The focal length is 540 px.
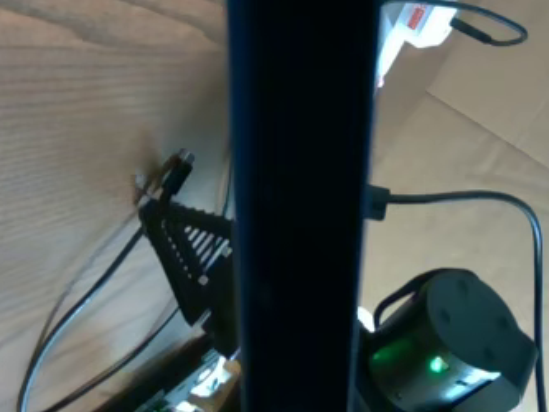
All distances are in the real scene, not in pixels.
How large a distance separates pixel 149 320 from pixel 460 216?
0.613 m

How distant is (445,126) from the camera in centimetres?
90.4

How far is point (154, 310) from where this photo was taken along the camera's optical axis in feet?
1.579

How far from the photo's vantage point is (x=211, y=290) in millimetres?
306

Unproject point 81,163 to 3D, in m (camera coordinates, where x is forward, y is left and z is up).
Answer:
(0.271, 0.096, 0.021)

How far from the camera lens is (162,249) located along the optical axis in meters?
0.324

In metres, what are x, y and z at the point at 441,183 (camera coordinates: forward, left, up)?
(0.927, -0.292, 0.039)

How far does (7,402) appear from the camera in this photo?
0.360m

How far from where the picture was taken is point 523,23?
80.3 cm

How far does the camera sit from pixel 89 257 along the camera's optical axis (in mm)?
333

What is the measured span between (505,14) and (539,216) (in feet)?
1.065

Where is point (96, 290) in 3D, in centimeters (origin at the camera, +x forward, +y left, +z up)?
(36.3, 11.9, -5.7)

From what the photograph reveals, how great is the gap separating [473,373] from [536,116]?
27.11 inches

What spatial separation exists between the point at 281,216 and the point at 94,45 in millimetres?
208

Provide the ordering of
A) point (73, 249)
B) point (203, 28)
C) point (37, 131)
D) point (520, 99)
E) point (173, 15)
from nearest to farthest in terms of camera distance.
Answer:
point (37, 131) → point (173, 15) → point (203, 28) → point (73, 249) → point (520, 99)

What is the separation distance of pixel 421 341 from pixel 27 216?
0.200m

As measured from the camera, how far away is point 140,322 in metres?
0.472

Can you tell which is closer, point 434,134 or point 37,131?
point 37,131

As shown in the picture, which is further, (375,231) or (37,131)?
(375,231)

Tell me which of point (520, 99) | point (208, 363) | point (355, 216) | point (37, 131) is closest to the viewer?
point (355, 216)

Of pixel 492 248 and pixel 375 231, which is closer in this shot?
pixel 492 248

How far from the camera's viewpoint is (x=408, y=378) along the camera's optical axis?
266 millimetres

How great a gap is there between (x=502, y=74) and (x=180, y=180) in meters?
0.671
